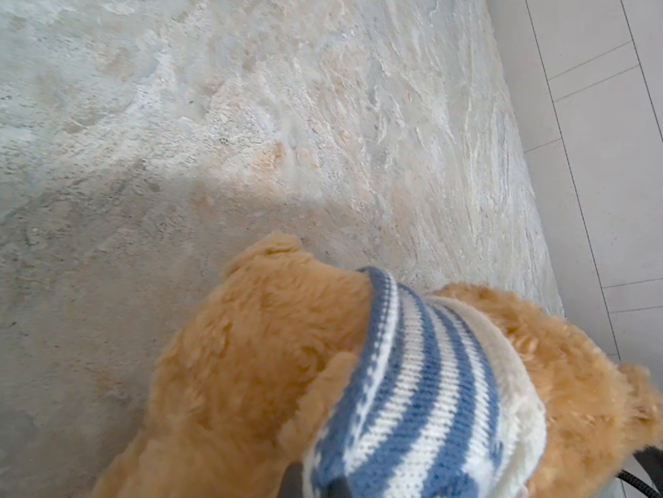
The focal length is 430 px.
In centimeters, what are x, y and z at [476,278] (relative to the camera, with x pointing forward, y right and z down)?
(48.6, 16.0, 3.1)

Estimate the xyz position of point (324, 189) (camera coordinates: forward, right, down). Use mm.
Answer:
(327, -6, -42)

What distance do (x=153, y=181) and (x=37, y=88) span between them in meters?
0.064

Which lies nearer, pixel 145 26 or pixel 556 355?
pixel 556 355

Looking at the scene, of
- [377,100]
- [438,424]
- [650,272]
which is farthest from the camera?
[650,272]

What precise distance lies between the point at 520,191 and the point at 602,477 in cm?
53.5

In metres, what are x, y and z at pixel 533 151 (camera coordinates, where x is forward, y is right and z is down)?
(0.763, 0.351, -0.158)

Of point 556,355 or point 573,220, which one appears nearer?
point 556,355

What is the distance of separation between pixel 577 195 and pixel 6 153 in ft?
2.530

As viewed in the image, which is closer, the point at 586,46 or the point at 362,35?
the point at 362,35

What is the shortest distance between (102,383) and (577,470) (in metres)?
0.199

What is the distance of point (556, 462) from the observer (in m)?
0.168

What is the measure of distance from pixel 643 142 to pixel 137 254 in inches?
29.10

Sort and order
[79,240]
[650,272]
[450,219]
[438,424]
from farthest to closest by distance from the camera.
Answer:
[650,272] → [450,219] → [79,240] → [438,424]

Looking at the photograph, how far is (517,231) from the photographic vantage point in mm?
609

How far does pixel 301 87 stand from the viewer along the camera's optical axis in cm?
33.2

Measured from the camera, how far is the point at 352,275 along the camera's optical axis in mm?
146

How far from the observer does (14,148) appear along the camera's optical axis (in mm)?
181

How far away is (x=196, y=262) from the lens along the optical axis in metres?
0.236

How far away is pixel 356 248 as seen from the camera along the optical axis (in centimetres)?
34.1

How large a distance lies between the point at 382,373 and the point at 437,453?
0.021m

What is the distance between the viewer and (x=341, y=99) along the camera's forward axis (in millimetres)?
367

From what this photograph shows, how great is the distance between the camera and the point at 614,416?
17.5 centimetres
